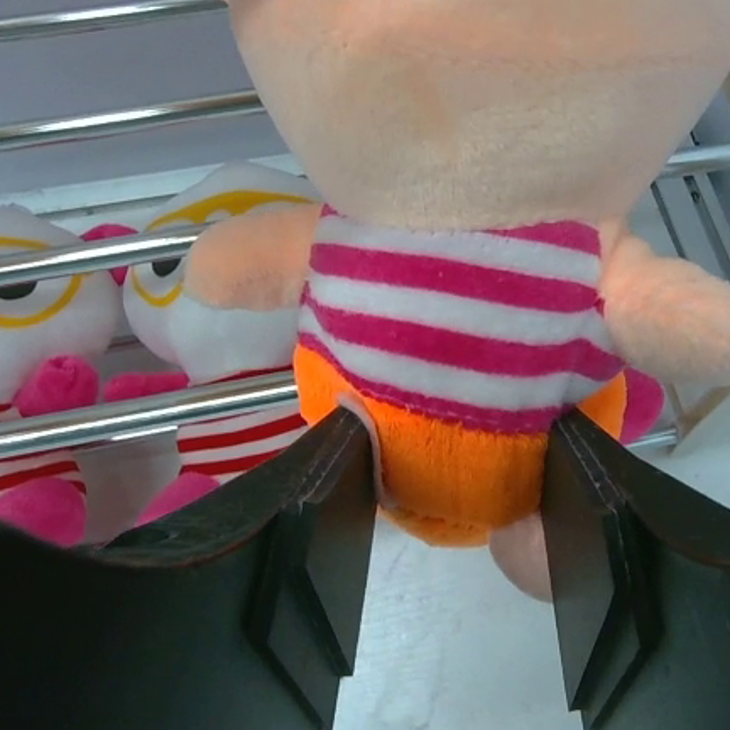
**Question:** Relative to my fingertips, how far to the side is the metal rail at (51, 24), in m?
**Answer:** Roughly 0.157 meters to the left for the metal rail at (51, 24).

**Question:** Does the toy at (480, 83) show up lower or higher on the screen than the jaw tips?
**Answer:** In the photo, the toy at (480, 83) appears higher than the jaw tips.

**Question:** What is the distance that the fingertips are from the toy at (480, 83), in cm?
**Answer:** I'd put it at 7.6 centimeters.

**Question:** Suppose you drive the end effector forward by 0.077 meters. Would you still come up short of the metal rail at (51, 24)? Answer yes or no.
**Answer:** Yes

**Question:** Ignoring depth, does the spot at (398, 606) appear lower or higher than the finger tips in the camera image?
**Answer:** The spot at (398, 606) is lower in the camera image.

